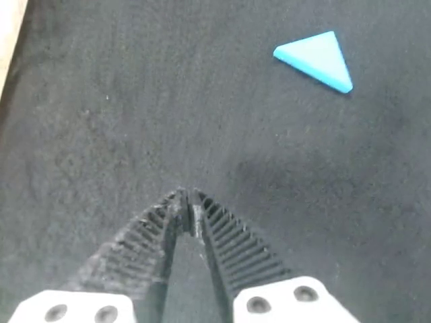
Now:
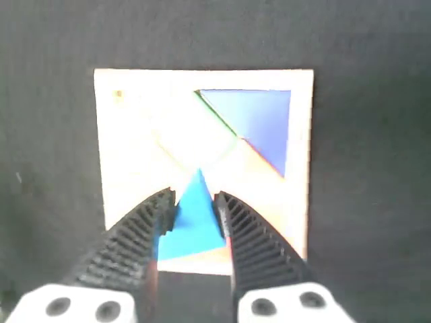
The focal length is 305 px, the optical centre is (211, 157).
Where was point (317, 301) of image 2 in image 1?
on the gripper
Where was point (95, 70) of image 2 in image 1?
out of view
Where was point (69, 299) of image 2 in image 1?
on the gripper
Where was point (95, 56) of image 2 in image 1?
out of view
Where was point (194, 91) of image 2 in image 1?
out of view
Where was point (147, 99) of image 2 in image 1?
out of view
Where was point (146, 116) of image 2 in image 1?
out of view
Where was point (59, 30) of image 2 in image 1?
out of view
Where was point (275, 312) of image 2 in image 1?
on the gripper
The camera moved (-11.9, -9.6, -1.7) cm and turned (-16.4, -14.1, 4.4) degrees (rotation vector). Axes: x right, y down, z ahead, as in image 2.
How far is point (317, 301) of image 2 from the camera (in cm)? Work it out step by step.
Same point in image 1: it moves with the camera, so can't triangulate
Depth by eye ≈ 7.7 cm
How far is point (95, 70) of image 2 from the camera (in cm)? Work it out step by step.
Same point in image 1: out of view, so can't triangulate
Depth by eye ≈ 18.6 cm
